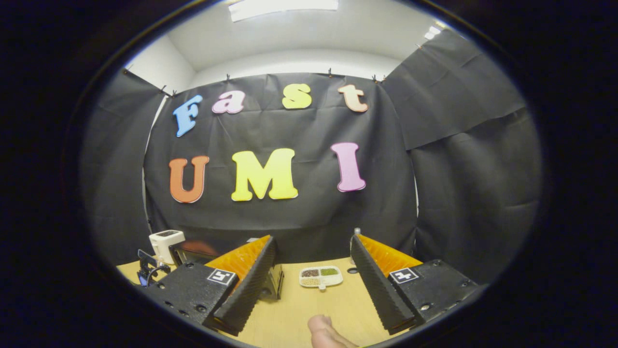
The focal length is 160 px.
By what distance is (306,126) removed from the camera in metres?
0.870

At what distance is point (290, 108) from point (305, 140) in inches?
10.60

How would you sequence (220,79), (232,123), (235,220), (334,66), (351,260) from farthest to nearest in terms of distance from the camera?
(334,66), (220,79), (232,123), (235,220), (351,260)

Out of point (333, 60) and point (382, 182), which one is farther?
point (333, 60)

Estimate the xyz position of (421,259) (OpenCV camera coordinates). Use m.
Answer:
(0.712, 0.596, 0.658)

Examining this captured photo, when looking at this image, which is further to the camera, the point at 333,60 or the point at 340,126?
the point at 333,60

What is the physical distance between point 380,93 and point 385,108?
0.195 metres

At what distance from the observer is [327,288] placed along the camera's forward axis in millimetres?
395

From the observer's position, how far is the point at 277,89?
89.8 centimetres

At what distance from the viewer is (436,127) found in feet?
1.974

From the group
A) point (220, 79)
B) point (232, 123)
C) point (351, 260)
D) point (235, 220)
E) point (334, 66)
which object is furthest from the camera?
point (334, 66)

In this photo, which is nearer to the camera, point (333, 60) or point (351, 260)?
point (351, 260)

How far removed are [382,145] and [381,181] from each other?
26.4 cm

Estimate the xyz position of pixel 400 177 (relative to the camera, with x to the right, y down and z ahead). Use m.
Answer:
(0.567, 0.003, 0.855)

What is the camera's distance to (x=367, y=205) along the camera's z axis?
0.814m

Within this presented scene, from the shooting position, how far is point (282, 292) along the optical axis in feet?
1.239

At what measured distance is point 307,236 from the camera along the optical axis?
74.3 cm

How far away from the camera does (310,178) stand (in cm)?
81.2

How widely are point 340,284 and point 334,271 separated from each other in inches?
3.61

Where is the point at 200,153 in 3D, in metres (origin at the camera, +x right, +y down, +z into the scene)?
(-0.653, -0.157, 0.747)

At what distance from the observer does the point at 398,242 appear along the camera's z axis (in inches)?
30.20

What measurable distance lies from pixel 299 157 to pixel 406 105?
856mm

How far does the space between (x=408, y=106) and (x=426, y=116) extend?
0.191 m
